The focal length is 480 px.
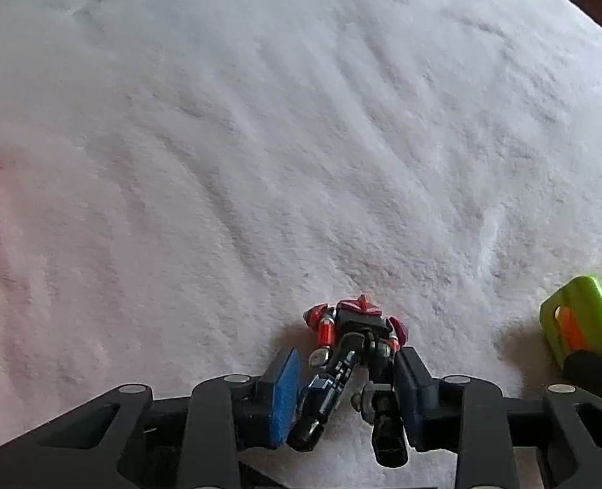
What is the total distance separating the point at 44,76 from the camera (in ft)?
1.054

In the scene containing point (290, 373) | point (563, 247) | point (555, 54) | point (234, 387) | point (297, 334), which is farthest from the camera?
point (555, 54)

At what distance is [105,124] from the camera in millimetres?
281

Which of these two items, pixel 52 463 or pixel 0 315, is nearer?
pixel 52 463

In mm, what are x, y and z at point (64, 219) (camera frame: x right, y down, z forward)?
(-130, -14, 239)

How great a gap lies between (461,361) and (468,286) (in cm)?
3.9

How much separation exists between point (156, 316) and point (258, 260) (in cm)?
5.4

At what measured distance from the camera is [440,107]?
290 millimetres

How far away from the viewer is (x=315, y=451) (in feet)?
0.572

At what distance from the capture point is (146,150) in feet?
0.877

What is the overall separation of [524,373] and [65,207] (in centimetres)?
24.9

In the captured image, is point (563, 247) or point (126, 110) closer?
point (563, 247)

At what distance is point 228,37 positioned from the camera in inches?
13.35

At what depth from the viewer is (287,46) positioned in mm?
329

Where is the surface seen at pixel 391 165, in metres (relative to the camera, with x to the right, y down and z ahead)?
(0.050, -0.044, 0.260)

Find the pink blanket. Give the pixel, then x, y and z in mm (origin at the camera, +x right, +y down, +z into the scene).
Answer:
[308,95], at (3, -95, 296)

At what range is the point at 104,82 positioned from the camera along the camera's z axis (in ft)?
1.015

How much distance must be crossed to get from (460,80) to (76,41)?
311 mm
